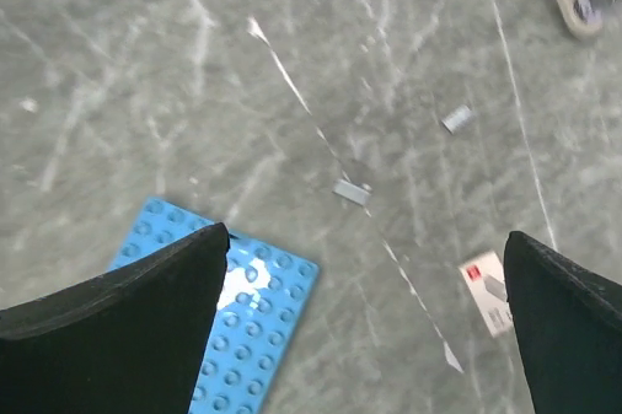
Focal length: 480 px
Q1. Do we move right or left to line up with the blue studded plate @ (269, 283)?
A1. left

Q2. Could you work out how far sideways the hand has to go to line up with the small white card @ (482, 272)?
A2. 3.0 inches right

Q3. How far ahead of the fingertips is the small white card @ (482, 272), measured along the gripper's pointing direction?
A3. 3.6 inches

Q4. Tell me whether the jaws would still fall short of the blue studded plate once pushed 5.9 inches along their axis. Reply YES or NO.
A4. NO

